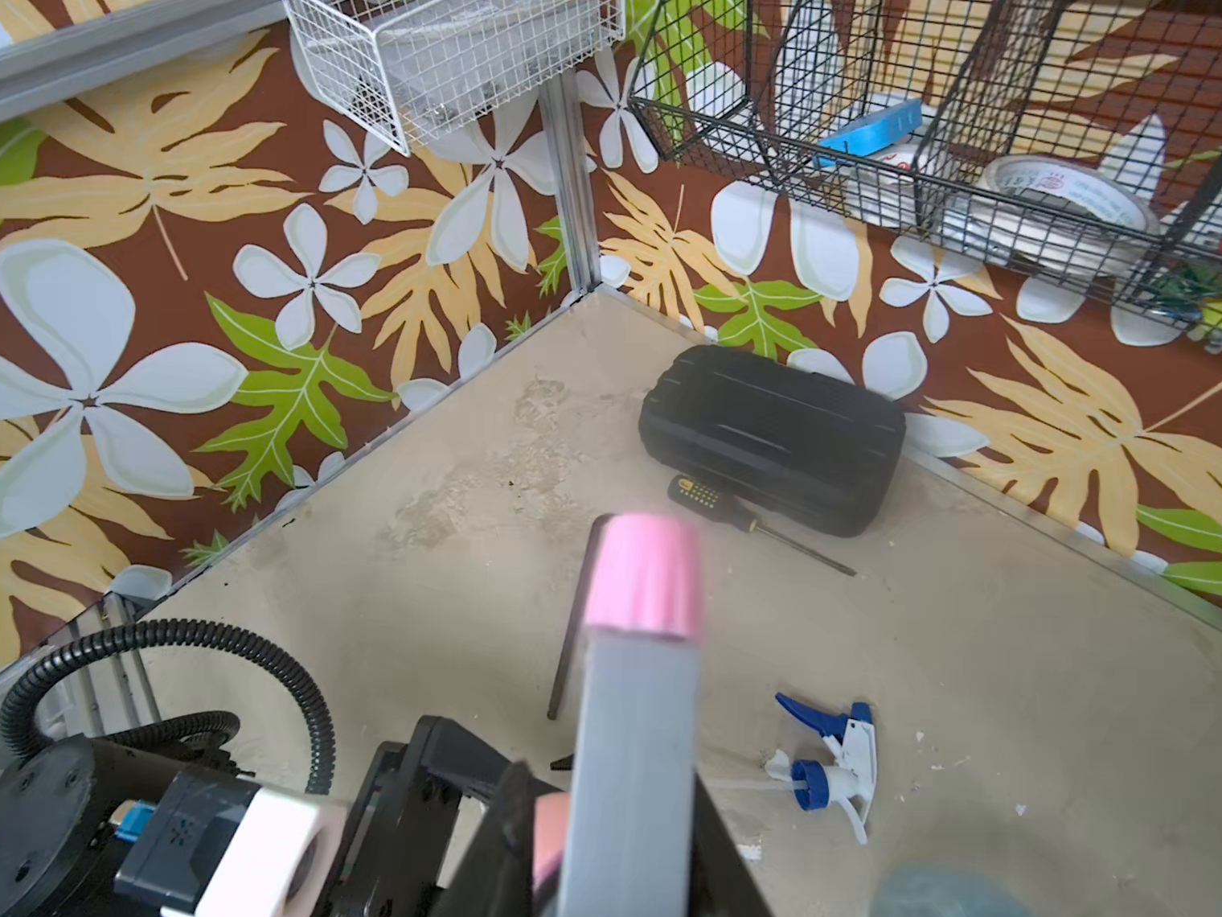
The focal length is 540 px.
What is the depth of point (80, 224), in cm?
44.8
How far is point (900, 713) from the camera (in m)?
0.436
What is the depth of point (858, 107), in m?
0.440
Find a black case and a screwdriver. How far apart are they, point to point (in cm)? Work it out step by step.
Black case: pixel (783, 433), depth ≈ 52.9 cm
Screwdriver: pixel (691, 494), depth ≈ 55.6 cm
Gap across the image ≈ 10.1 cm
Depth gap = 55.6 - 52.9 = 2.7 cm
Total distance = √(gap across the image² + depth gap²) = √(10.1² + 2.7²) = 10.5 cm
